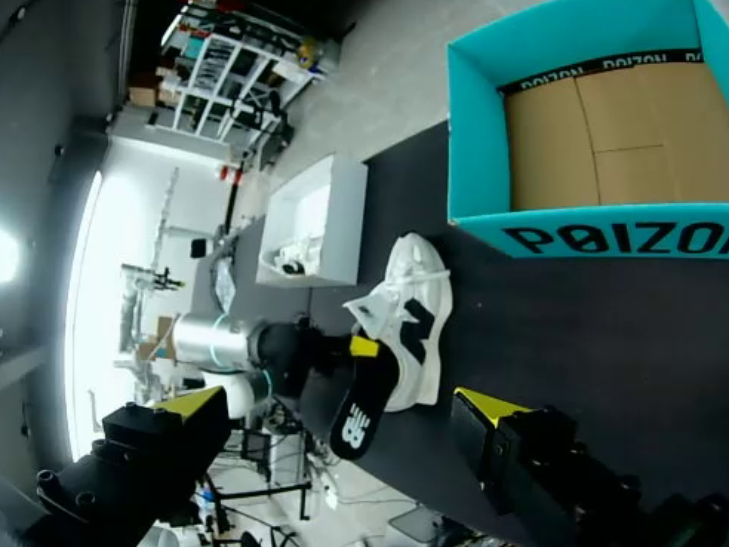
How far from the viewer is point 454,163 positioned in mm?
330

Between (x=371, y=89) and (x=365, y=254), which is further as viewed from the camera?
(x=371, y=89)

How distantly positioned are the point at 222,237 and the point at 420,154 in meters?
3.06

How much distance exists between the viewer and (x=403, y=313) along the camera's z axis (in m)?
0.45

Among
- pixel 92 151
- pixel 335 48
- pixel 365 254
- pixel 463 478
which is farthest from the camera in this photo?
pixel 92 151

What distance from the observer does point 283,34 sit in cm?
253.5

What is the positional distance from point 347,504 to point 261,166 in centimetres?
389.6

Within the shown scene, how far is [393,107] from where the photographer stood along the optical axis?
6.609 feet

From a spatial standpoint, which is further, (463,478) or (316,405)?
(316,405)

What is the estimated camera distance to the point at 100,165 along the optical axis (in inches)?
132.07

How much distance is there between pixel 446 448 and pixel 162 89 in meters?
5.07

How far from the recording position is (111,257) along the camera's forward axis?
3.58 m

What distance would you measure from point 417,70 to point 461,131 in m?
1.99

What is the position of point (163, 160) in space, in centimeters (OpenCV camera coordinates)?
(-323.5, -188.4, 413.3)

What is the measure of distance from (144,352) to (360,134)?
3.88 meters

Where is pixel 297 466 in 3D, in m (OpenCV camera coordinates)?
(-0.462, 1.377, 1.905)

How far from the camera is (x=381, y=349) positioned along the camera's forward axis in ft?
1.47

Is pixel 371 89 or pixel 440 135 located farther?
pixel 371 89

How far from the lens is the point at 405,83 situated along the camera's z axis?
6.369 feet

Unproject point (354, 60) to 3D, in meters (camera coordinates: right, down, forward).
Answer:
(-0.057, -2.132, 2.615)

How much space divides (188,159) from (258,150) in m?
1.24

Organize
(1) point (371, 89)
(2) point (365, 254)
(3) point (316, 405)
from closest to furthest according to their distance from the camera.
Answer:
1. (2) point (365, 254)
2. (3) point (316, 405)
3. (1) point (371, 89)

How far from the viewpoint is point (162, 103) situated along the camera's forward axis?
3.82 meters
